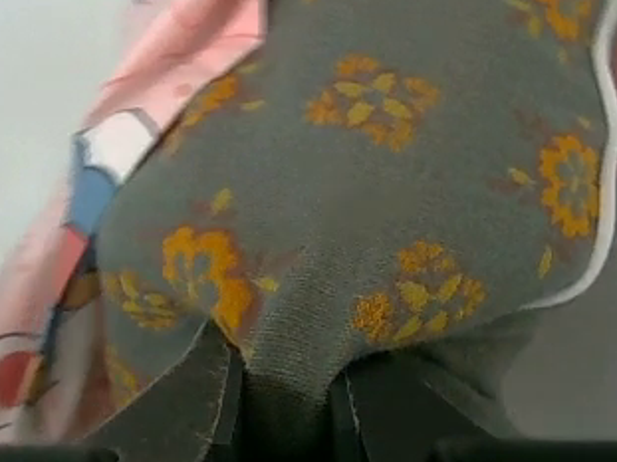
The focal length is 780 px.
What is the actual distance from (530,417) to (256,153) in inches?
6.55

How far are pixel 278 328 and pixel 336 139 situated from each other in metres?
0.04

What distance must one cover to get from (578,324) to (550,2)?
0.392 feet

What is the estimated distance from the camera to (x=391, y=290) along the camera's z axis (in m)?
0.11

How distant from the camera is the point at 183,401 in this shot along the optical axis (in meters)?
0.09

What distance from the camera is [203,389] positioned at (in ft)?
0.32

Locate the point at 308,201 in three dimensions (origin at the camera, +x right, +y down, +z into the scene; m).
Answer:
(0.000, -0.005, 0.115)

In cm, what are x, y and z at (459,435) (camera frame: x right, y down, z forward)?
(1.6, 2.1, 8.2)

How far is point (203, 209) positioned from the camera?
12.5 centimetres

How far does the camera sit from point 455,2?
0.15 metres

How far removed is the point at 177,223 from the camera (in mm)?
127

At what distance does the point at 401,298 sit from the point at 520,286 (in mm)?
29

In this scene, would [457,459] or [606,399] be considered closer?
[457,459]

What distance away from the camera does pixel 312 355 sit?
10.1 cm

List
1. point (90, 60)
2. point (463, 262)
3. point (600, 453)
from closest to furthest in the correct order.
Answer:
point (600, 453)
point (463, 262)
point (90, 60)

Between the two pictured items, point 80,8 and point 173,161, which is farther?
point 80,8

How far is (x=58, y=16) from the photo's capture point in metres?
0.52
